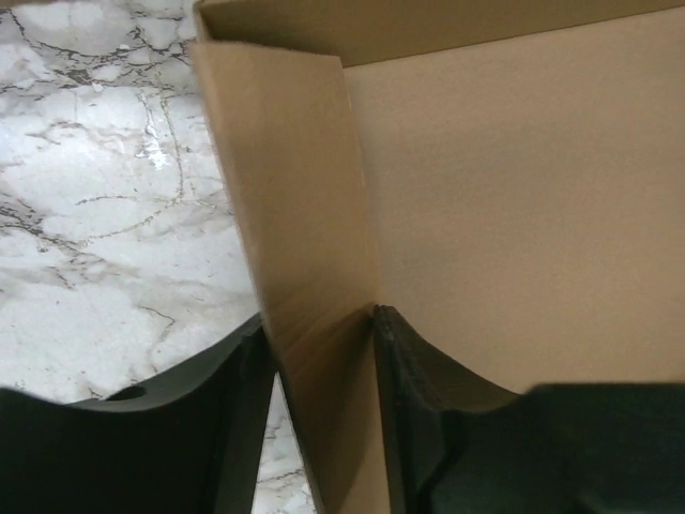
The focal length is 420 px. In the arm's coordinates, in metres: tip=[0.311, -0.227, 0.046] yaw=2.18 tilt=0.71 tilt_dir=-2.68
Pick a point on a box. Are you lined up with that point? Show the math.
Box: at (465, 165)
Where the gripper would land if lowered straight down: (326, 314)
Error right in the picture ≈ 0.057 m
Error up in the picture ≈ 0.053 m
Picture right, in the arm's axes = (cos(yaw), sin(yaw)) = (cos(2.18), sin(2.18)) = (-0.572, 0.820)
Picture up, in the arm's axes = (-sin(yaw), cos(yaw)) = (-0.820, -0.572)
Move = error right · picture right + error up · picture up = 0.057 · (-0.572, 0.820) + 0.053 · (-0.820, -0.572) = (-0.076, 0.016) m
Target = tip + move = (0.311, -0.227) + (-0.076, 0.016) = (0.235, -0.211) m
Distance to move = √((-0.076)² + 0.016²) = 0.078 m
Lined up (within 0.02 m)? 0.078 ≥ 0.02, so no
